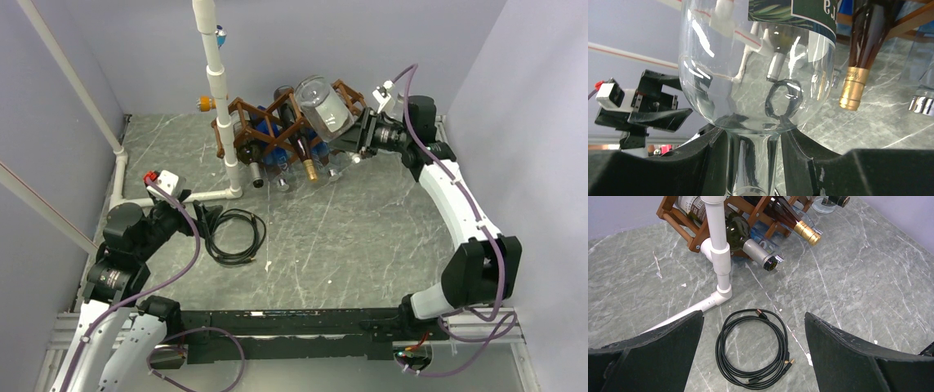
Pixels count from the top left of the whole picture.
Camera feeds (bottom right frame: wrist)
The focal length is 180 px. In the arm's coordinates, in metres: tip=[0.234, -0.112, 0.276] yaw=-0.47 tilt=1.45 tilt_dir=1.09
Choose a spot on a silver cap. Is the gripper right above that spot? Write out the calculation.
Silver cap: at (755, 247)
Spot straight below the gripper: (746, 369)
Error right in the picture ≈ 0.003 m
Error up in the picture ≈ 0.187 m
Picture right, in the arm's axes = (cos(yaw), sin(yaw)) = (cos(-0.47), sin(-0.47)) = (0.892, -0.453)
Picture up, in the arm's axes = (-sin(yaw), cos(yaw)) = (0.453, 0.892)
Move = error right · picture right + error up · picture up = 0.003 · (0.892, -0.453) + 0.187 · (0.453, 0.892) = (0.087, 0.165) m
Target = tip + move = (0.234, -0.112) + (0.087, 0.165) = (0.321, 0.053) m
Length of the move = √(0.087² + 0.165²) = 0.187 m
Lined up (within 0.02 m)? 0.187 ≥ 0.02, so no
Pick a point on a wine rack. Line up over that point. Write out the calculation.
Wine rack: at (675, 226)
Spot straight below the gripper: (746, 369)
Error right in the picture ≈ -0.155 m
Error up in the picture ≈ 0.230 m
Picture right, in the arm's axes = (cos(yaw), sin(yaw)) = (cos(-0.47), sin(-0.47)) = (0.892, -0.453)
Picture up, in the arm's axes = (-sin(yaw), cos(yaw)) = (0.453, 0.892)
Move = error right · picture right + error up · picture up = -0.155 · (0.892, -0.453) + 0.230 · (0.453, 0.892) = (-0.034, 0.275) m
Target = tip + move = (0.234, -0.112) + (-0.034, 0.275) = (0.200, 0.163) m
Length of the move = √((-0.034)² + 0.275²) = 0.277 m
Already lined up (within 0.02 m)? 0.277 ≥ 0.02, so no
